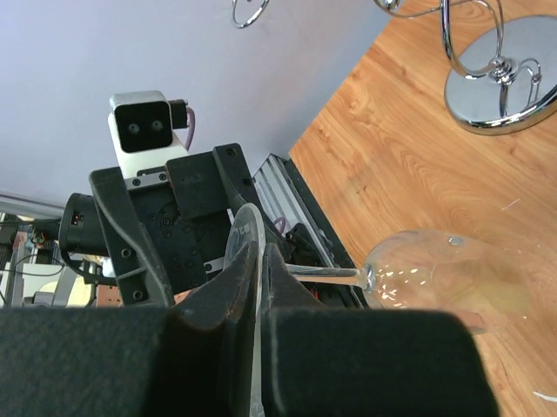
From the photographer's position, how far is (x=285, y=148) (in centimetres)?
78.8

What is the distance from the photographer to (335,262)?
1.870 feet

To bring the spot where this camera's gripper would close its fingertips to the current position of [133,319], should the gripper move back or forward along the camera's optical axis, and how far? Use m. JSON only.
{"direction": "back", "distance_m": 0.116}

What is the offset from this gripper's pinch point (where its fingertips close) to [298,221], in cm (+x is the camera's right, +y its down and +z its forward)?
(5.1, 0.9, 50.9)

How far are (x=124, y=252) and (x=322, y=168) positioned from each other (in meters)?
0.470

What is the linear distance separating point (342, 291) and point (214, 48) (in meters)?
0.465

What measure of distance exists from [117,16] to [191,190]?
412 millimetres

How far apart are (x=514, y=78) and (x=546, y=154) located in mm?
98

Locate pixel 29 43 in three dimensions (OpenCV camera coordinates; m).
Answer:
(-0.365, -0.241, 0.495)

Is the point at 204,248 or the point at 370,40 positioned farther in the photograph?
the point at 370,40

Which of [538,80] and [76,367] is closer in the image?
[76,367]

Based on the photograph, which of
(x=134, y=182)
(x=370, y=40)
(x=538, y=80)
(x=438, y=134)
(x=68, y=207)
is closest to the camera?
(x=134, y=182)

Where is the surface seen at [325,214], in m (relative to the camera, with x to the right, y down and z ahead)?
(0.089, 0.014, 0.607)

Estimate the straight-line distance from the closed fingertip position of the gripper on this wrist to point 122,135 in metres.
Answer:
0.170

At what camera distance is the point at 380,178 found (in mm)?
535

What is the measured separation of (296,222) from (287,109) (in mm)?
244

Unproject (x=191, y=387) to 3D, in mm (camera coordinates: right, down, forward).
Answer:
(-11, 23, 43)

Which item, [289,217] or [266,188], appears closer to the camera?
[289,217]

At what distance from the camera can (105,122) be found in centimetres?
61.3

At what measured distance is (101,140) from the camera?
63.3 centimetres

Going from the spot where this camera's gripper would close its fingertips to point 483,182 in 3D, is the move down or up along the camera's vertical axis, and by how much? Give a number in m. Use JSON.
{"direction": "up", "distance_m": 0.048}

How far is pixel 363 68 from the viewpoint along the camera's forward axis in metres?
0.626

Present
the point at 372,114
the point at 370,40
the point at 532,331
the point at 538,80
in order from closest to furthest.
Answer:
the point at 532,331 → the point at 538,80 → the point at 372,114 → the point at 370,40

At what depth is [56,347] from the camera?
0.101ft

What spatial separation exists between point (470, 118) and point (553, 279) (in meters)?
0.207

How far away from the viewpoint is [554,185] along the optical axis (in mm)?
358

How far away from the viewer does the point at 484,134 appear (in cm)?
42.5
